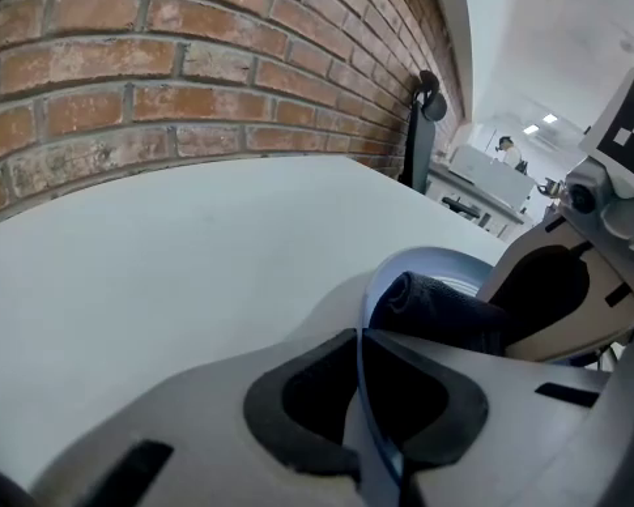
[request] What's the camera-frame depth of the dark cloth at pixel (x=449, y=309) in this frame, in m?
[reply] approximately 0.101 meters
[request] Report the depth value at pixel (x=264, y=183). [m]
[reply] approximately 0.294 meters
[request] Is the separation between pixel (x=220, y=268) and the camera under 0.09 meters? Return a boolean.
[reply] false
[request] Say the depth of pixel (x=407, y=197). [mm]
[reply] approximately 402 millimeters
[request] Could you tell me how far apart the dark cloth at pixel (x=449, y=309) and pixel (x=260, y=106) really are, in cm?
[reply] approximately 40.7 centimeters
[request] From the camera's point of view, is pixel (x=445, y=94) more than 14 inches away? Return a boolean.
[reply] true
